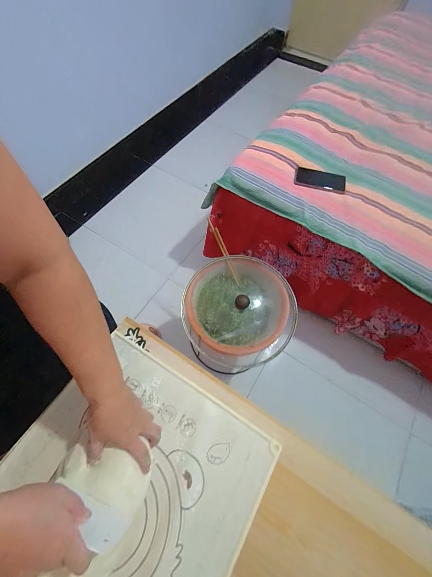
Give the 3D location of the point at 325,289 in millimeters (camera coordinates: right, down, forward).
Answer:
(421, 6, 880)

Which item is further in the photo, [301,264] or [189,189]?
[189,189]

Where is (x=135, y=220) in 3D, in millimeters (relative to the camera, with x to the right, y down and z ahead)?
(-493, -413, 1401)

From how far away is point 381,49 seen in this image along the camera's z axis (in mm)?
1114

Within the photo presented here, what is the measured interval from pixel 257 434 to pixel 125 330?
1.109 ft

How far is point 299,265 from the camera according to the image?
862 millimetres

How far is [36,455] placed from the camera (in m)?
0.396

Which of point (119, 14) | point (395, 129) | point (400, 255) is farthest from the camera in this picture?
point (395, 129)

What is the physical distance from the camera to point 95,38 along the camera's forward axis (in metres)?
0.613

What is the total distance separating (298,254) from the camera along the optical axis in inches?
32.57

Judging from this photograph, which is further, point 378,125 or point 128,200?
point 128,200

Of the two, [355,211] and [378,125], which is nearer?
[355,211]

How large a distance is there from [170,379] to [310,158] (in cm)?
82.4

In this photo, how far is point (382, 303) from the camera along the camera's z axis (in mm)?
778

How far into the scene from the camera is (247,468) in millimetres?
402

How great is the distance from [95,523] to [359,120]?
1.361 meters

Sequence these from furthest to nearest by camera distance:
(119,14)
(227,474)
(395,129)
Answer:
(395,129)
(119,14)
(227,474)

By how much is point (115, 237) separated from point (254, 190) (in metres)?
0.874

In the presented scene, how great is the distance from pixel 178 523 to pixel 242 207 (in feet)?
2.681

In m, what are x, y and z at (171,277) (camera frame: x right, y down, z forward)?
(-0.233, -0.059, 1.195)

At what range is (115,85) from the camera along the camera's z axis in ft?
2.421

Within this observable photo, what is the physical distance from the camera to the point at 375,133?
84.2 cm

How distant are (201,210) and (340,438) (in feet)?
4.280
